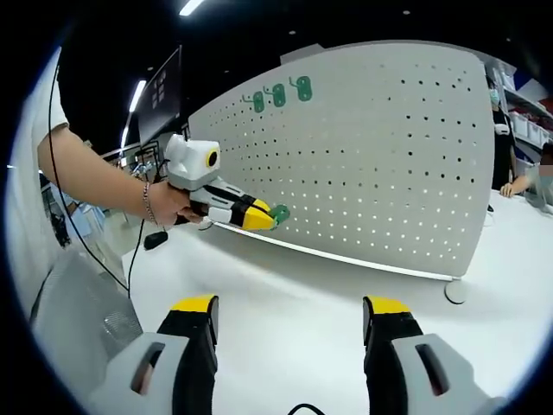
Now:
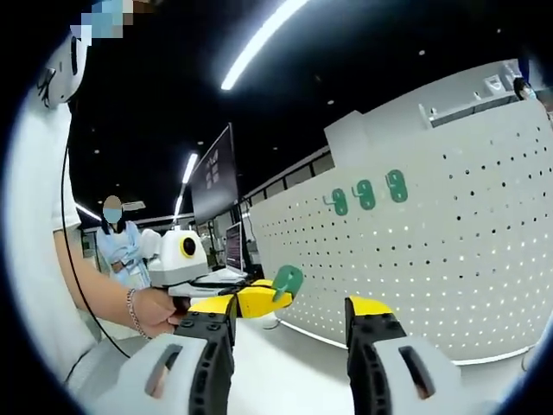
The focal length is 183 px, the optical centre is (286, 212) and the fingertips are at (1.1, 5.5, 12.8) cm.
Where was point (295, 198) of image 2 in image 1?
[225, 102]
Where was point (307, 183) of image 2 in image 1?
[235, 89]
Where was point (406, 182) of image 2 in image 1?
[312, 86]
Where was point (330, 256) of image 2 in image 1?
[249, 148]
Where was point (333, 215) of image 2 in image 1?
[253, 113]
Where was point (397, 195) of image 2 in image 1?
[303, 95]
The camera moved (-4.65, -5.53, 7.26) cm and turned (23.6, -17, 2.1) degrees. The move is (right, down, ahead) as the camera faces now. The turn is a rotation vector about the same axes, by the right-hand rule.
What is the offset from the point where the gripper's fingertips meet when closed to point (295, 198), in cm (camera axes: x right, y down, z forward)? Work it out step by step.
Match in image 1: (225, 102)
Lens distortion: too large to triangulate
Depth ≈ 37.9 cm
Right of the camera = (x − centre x) × depth ÷ focal length = (295 − 286) × 37.9 ÷ 183 = 1.9 cm
Down from the camera = (y − centre y) × depth ÷ focal length = (198 − 212) × 37.9 ÷ 183 = -2.9 cm
Offset = (right, down, depth) − fingertips = (1.9, -2.9, 37.9) − (1.1, 5.5, 12.8) = (0.8, -8.4, 25.1) cm
Between the fingers? no
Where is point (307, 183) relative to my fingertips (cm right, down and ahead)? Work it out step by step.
Match in image 1: (235, 89)
Lens distortion: too large to triangulate
Depth ≈ 34.8 cm
Right of the camera = (x − centre x) × depth ÷ focal length = (307 − 286) × 34.8 ÷ 183 = 4.0 cm
Down from the camera = (y − centre y) × depth ÷ focal length = (183 − 212) × 34.8 ÷ 183 = -5.5 cm
Offset = (right, down, depth) − fingertips = (4.0, -5.5, 34.8) − (1.1, 5.5, 12.8) = (2.9, -11.0, 22.0) cm
Between the fingers? no
